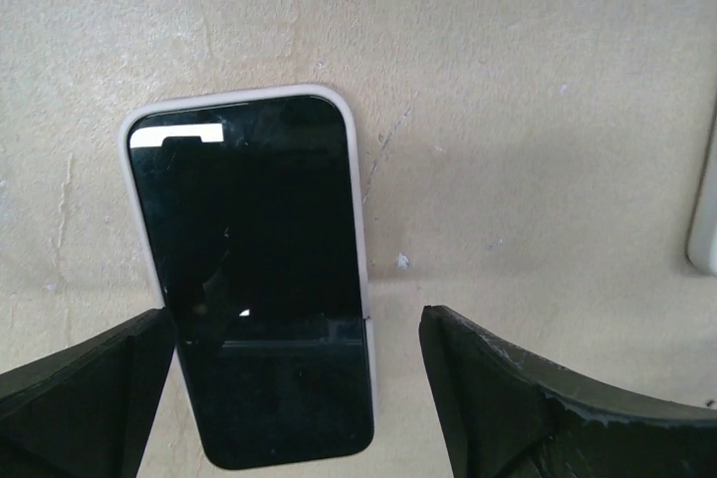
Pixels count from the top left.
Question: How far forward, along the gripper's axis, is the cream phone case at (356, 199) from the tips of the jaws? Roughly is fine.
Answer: About 1in.

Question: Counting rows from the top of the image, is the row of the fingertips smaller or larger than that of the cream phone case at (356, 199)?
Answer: Larger.

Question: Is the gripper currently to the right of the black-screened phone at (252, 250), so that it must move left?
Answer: Yes

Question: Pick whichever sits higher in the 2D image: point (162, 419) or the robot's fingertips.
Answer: The robot's fingertips.

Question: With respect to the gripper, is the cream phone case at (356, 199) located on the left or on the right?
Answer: right

